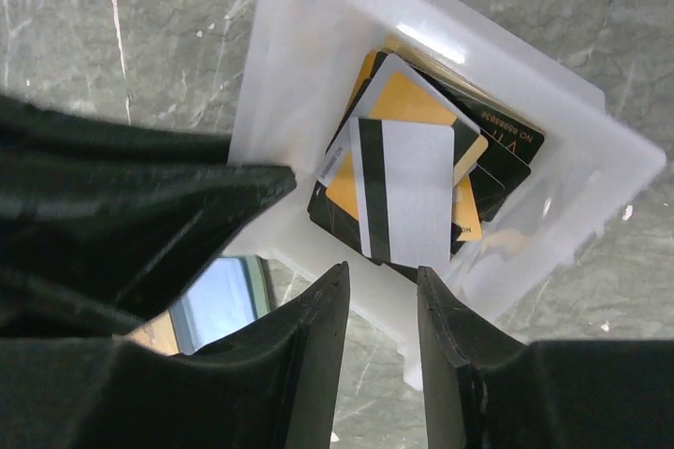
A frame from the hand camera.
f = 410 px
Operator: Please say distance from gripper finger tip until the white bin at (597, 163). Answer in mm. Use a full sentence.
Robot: Distance from the claw tips to the white bin at (597, 163) is estimated at 80 mm.
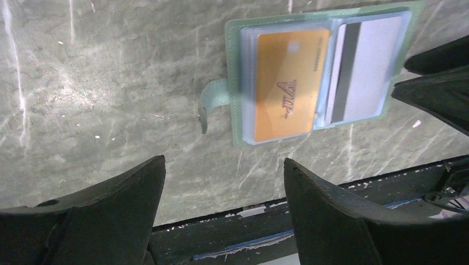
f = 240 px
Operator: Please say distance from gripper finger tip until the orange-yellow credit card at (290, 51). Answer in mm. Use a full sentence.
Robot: Distance from the claw tips to the orange-yellow credit card at (290, 51) is estimated at 90 mm.
